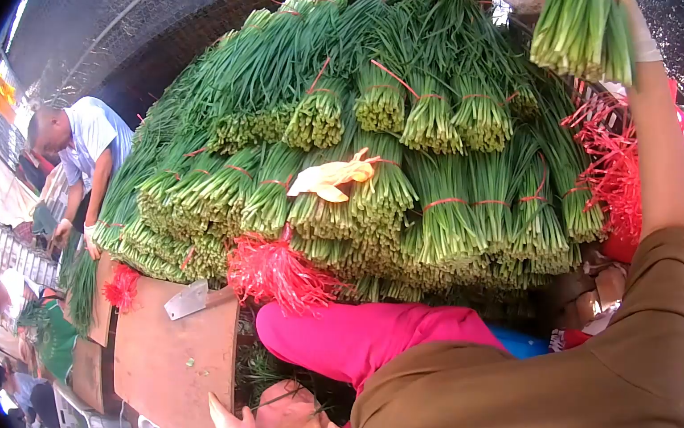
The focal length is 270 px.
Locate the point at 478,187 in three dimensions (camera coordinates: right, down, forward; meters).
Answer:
(0.250, -0.050, 0.457)

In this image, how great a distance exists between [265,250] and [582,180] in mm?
616

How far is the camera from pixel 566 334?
1.293 feet

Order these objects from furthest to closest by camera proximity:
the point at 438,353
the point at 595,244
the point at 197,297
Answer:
the point at 197,297 → the point at 595,244 → the point at 438,353

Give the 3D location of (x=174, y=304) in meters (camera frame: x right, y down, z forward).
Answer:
(-0.472, 0.243, 0.627)

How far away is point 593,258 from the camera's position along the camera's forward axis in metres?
0.407

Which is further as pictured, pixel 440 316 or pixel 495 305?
pixel 495 305

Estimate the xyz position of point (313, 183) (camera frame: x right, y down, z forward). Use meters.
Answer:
(-0.051, -0.054, 0.487)

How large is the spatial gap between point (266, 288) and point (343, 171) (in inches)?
10.38

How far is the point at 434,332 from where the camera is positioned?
0.432 m

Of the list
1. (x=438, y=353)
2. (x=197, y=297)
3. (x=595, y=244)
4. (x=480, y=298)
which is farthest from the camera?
(x=480, y=298)

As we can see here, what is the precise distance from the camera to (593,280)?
0.405 metres

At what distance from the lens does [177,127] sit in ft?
2.580

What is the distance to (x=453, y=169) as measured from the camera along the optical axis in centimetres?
46.1

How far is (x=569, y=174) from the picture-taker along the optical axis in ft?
1.258

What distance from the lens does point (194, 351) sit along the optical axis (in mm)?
556

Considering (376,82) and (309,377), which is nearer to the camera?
(376,82)

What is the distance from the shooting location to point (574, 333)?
0.372m

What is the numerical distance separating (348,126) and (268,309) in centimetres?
40.4

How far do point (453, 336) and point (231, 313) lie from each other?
19.23 inches

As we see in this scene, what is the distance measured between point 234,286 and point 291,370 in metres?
0.398

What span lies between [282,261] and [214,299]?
26.4 centimetres

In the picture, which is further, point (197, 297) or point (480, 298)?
point (480, 298)
